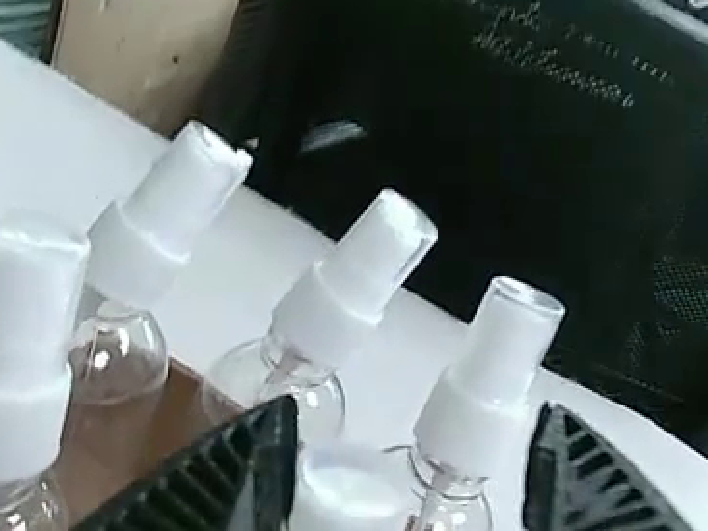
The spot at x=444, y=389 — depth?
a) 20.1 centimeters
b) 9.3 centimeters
a

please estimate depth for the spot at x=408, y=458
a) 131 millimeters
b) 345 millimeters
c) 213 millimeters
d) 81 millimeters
c

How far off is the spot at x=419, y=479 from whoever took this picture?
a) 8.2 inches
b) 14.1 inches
a

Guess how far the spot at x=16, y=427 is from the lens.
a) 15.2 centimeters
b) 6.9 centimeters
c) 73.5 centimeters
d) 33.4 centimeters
a

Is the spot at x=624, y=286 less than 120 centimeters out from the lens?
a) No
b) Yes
b

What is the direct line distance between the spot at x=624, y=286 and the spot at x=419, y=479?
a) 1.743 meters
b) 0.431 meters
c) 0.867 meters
b

